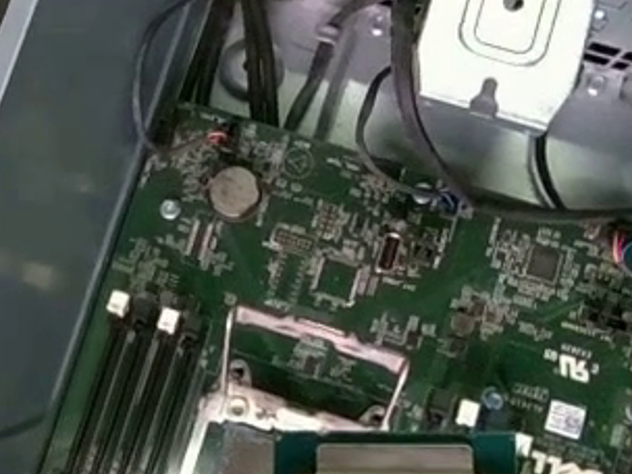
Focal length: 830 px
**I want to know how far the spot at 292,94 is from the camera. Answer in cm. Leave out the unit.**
33.1

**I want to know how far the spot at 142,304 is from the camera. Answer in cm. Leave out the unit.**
32.3

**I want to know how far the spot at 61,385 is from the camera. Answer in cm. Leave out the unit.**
31.6

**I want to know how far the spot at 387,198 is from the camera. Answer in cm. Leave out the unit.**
32.3

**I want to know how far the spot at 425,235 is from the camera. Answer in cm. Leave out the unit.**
32.3

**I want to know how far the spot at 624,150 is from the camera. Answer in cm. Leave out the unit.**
32.7

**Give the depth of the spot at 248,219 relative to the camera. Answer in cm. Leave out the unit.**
32.3

